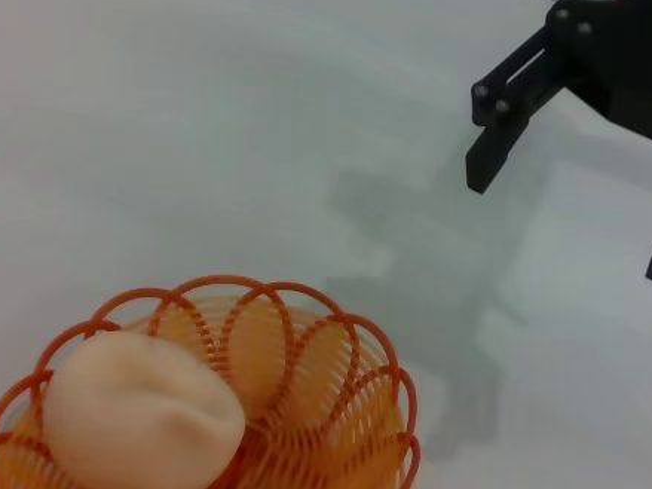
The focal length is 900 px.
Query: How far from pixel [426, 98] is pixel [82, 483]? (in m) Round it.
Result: about 0.41m
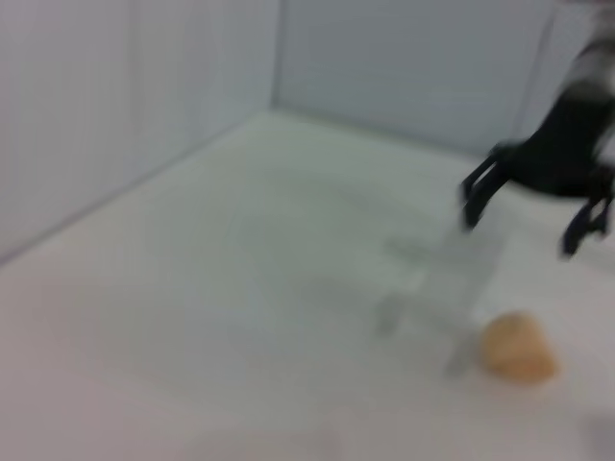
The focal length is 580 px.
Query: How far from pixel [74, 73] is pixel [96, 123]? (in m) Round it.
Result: about 0.06m
